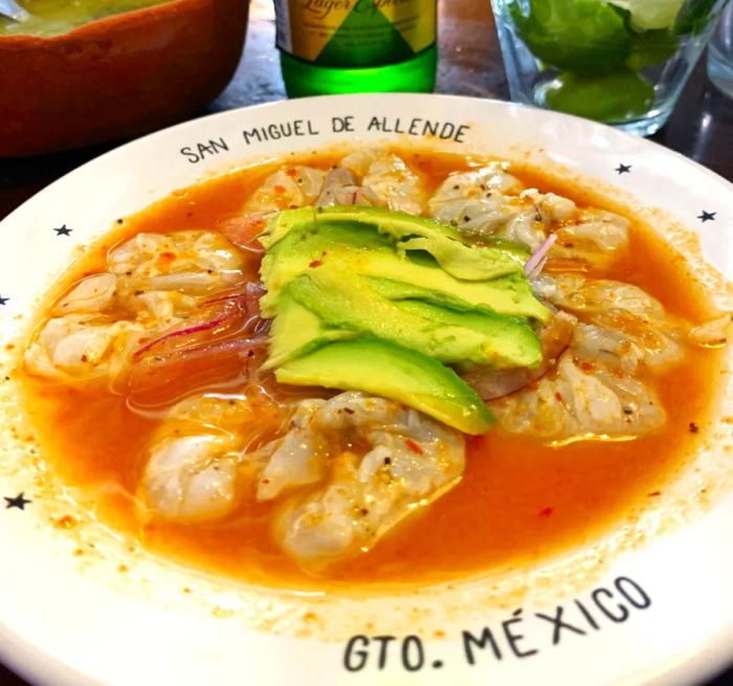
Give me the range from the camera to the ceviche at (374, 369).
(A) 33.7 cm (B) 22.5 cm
A
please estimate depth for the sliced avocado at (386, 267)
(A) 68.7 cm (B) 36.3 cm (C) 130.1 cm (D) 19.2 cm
B
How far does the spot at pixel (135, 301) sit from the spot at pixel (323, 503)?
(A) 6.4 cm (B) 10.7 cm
B
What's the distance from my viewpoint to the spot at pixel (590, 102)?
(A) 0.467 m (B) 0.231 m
A
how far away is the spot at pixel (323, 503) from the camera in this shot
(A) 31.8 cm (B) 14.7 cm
A
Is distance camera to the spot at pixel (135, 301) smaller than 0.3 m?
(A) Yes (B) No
B
